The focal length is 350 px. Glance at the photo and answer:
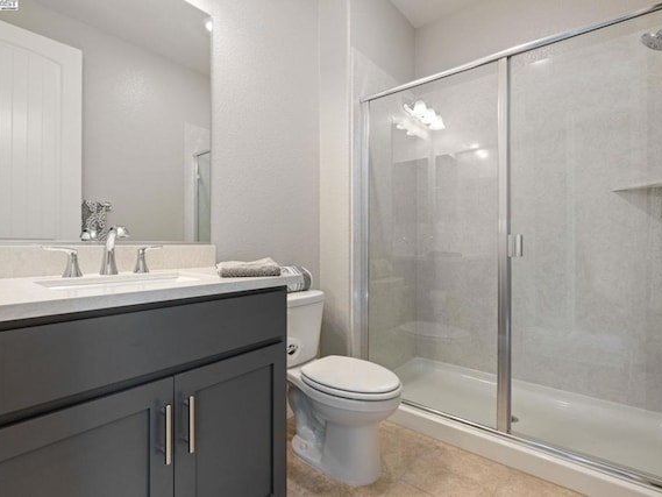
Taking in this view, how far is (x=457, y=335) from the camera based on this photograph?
2.35 meters

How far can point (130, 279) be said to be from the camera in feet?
3.70

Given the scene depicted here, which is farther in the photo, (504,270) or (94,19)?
(504,270)

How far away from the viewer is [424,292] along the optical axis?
2433 millimetres

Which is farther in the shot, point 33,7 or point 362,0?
point 362,0

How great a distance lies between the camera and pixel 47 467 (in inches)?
25.5

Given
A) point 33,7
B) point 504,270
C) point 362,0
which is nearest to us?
point 33,7

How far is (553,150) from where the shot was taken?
6.53 ft

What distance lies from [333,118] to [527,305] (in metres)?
1.61

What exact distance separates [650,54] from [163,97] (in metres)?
2.28

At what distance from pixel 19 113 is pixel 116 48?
432mm

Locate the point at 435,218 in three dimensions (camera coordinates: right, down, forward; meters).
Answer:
(0.72, -0.21, 2.36)

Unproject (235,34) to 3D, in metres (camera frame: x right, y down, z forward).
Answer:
(-0.46, -1.03, 1.67)

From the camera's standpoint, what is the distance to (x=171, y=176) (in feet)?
4.83

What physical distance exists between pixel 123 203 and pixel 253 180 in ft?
2.00

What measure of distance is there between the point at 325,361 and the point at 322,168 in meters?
1.17

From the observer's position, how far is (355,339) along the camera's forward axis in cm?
208

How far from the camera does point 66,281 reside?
1017 millimetres

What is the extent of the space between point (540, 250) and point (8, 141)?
2437 mm

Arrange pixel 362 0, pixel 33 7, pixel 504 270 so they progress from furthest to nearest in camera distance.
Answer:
1. pixel 362 0
2. pixel 504 270
3. pixel 33 7

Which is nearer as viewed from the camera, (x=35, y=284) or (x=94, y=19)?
(x=35, y=284)

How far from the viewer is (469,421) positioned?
171 centimetres

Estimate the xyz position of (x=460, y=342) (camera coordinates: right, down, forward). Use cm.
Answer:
(88, 64, 235)
